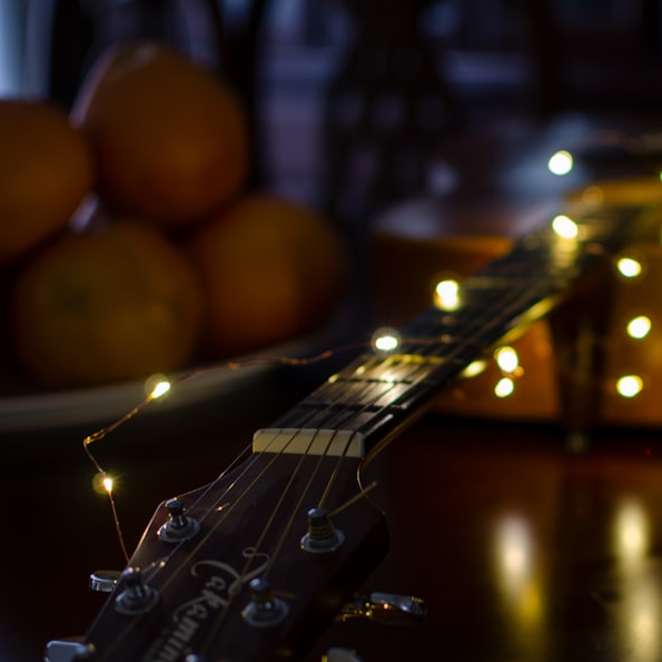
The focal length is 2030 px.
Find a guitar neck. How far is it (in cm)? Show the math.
Location: (450, 339)
Edge pixels: (258, 451), (641, 209)
Span in the image = √((641 − 258)² + (451 − 209)²) = 453 px
True span ≈ 21.6 cm
Distance = focal length × true span ÷ span in the image = 2030 × 21.6 ÷ 453 = 96.8 cm
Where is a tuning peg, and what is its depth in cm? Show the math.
Location: (386, 609)
Edge pixels: (343, 606), (425, 610)
Span in the image = √((425 − 343)² + (610 − 606)²) = 82 px
True span ≈ 3.2 cm
Distance = focal length × true span ÷ span in the image = 2030 × 3.2 ÷ 82 = 79.2 cm
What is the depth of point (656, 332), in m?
1.208
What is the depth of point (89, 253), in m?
1.179
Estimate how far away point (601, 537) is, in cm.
107.7
